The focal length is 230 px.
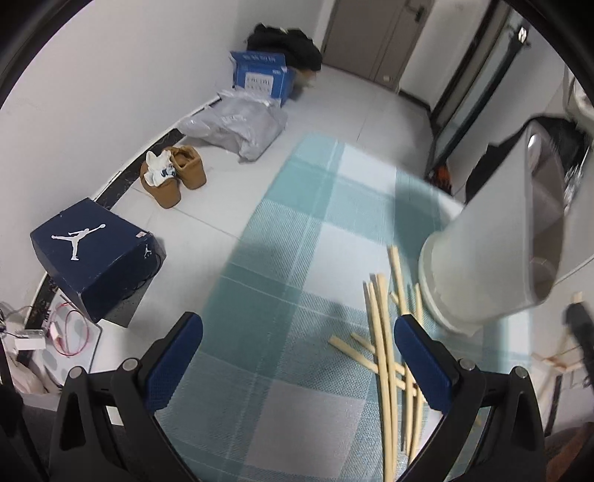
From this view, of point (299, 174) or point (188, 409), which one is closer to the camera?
point (188, 409)

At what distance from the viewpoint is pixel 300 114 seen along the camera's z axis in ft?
3.455

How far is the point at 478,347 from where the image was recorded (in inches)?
6.97

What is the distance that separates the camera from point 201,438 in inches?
4.12

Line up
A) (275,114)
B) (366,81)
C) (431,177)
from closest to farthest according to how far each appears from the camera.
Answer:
(275,114)
(431,177)
(366,81)

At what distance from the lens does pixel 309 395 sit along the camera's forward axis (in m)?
0.135

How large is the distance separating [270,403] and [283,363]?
3.0cm

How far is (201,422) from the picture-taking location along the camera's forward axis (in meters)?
0.110

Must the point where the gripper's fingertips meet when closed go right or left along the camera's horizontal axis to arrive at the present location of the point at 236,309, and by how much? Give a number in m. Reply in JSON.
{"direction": "left", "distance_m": 0.041}

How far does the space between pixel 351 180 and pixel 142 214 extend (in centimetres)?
67.4

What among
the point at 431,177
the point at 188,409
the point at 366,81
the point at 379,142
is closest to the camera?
the point at 188,409

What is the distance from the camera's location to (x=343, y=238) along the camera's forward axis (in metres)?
0.197

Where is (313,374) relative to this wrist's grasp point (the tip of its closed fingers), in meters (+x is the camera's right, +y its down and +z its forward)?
(0.012, 0.049, 0.012)

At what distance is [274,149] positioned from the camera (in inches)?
33.81

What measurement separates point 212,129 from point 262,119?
19.8 cm

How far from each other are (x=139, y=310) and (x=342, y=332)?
0.557 meters

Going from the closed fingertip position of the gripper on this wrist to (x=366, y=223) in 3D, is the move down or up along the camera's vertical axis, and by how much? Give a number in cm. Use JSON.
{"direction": "up", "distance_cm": 6.4}

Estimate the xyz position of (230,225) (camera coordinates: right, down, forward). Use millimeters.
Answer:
(-194, -84, 657)

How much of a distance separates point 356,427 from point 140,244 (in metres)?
0.515

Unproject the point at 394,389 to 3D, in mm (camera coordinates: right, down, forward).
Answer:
(75, 104, 142)

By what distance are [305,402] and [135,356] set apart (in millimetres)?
533

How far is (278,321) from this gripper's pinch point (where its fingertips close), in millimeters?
30

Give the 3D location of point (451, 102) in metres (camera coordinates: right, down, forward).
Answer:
(1.247, -1.215, 1.211)

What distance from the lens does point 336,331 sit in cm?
15.9

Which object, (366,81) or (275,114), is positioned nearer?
(275,114)

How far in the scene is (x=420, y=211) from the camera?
23.9cm

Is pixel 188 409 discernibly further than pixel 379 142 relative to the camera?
No
